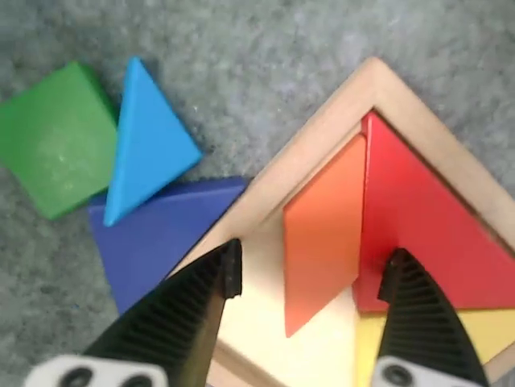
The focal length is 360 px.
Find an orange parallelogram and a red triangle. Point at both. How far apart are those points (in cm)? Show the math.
Orange parallelogram: at (321, 234), depth ≈ 12.6 cm
Red triangle: at (426, 218), depth ≈ 12.4 cm
Difference across the image ≈ 3.6 cm
Depth difference = 12.6 - 12.4 = 0.2 cm
Distance = √(difference across the image² + depth difference²) = √(3.6² + 0.2²) = 3.6 cm
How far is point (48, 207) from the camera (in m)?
0.12
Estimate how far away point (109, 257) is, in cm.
12.1
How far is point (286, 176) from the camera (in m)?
0.12
